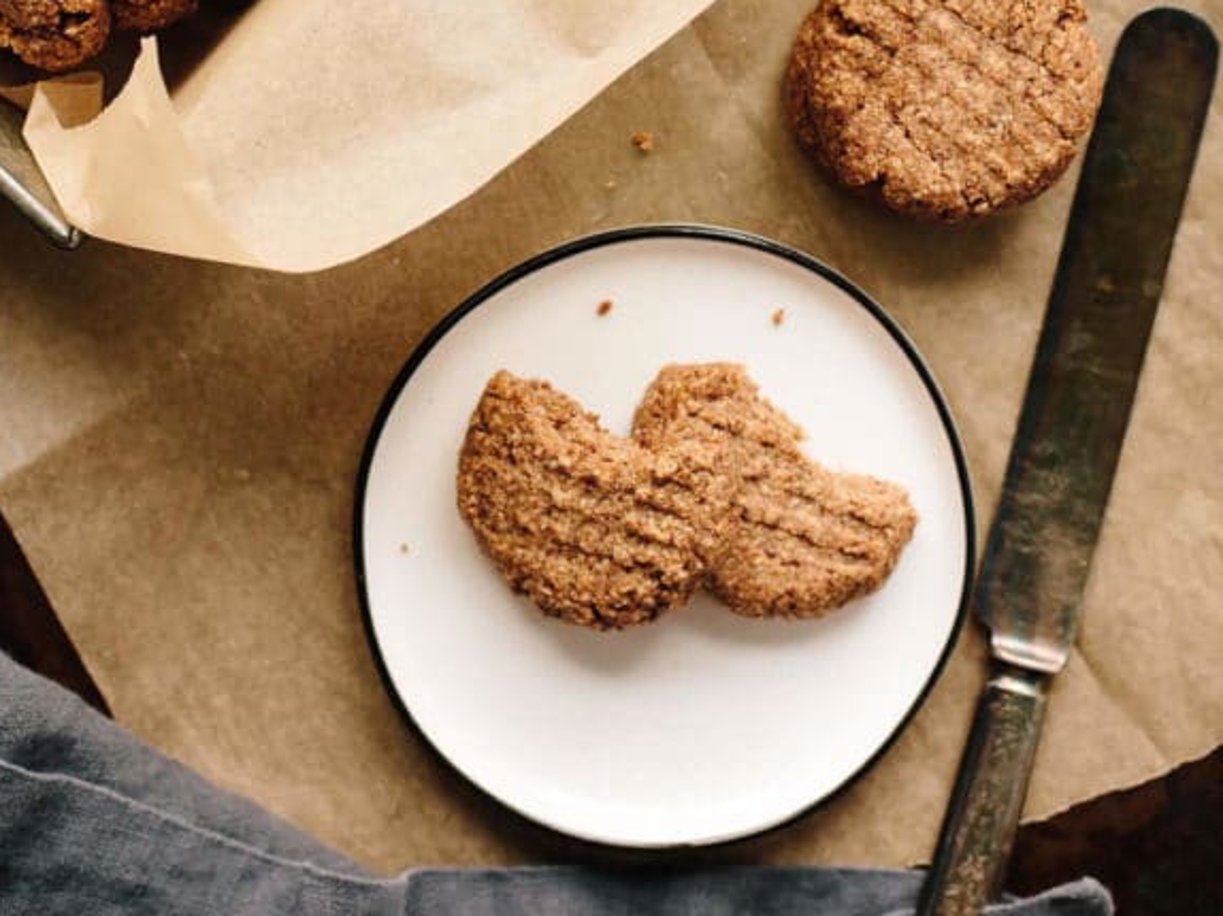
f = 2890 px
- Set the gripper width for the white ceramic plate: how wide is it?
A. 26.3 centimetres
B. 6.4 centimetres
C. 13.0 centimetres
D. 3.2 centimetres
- C
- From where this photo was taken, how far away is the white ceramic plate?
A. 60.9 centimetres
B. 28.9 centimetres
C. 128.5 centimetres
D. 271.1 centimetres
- A
